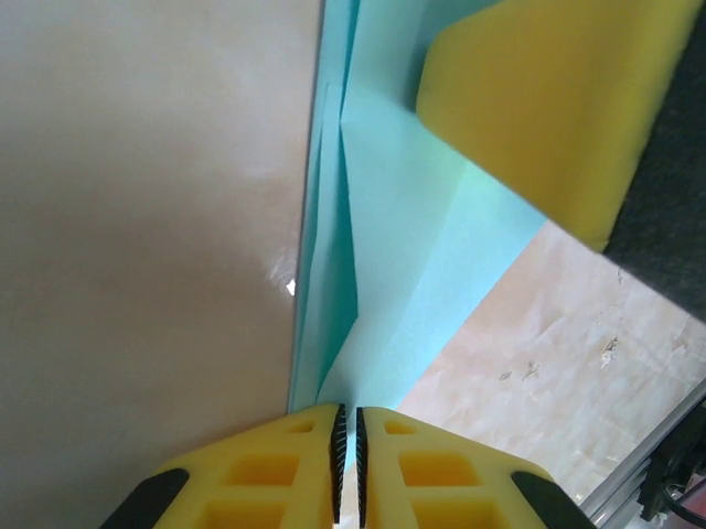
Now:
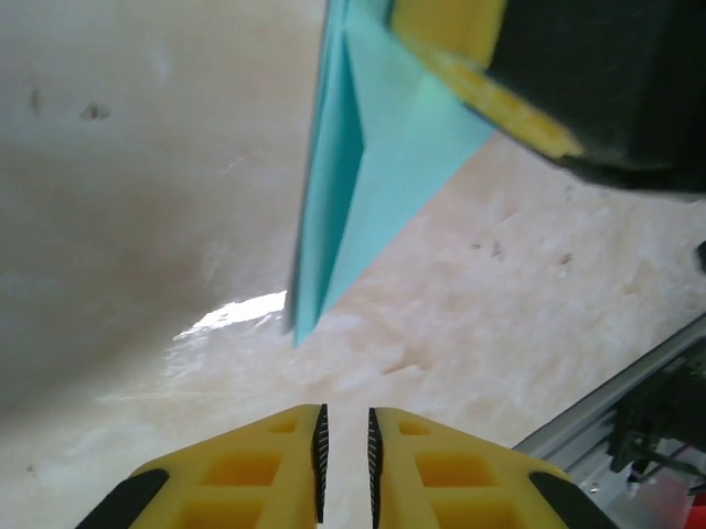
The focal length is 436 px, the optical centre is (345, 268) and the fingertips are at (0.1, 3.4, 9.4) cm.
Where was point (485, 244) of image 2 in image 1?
[515, 370]
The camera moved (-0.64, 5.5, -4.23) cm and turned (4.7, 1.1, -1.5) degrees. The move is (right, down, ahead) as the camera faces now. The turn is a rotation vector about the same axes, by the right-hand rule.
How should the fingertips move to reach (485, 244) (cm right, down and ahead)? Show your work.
In image 1: (515, 370)
Lens distortion: small
Corrected for the turn = (515, 370) rotated by (-4.7, -1.1, 1.5) degrees = (506, 412)
Shift in y = 412 - 244 = 168 px
Pixels from centre = 412 - 268 = 144 px
Depth = (focal length · move down - pixels from centre · move ahead) / shift = (436 · 5.5 - 144 · (-4.23)) / 168 = (2398 - (-609.12)) / 168 = 3007.12 / 168 = 17.9 cm
Right of the camera = (x - centre x) · depth / focal length = (485 - 345) · 17.9 / 436 = 5.7 cm
Down from the camera = (y - centre y) · depth / focal length = (244 - 268) · 17.9 / 436 = -1.0 cm
Offset = (right, down, depth) - fingertips = (5.7, -1.0, 17.9) - (0.1, 3.4, 9.4) = (5.6, -4.4, 8.5) cm
Between the fingers? no
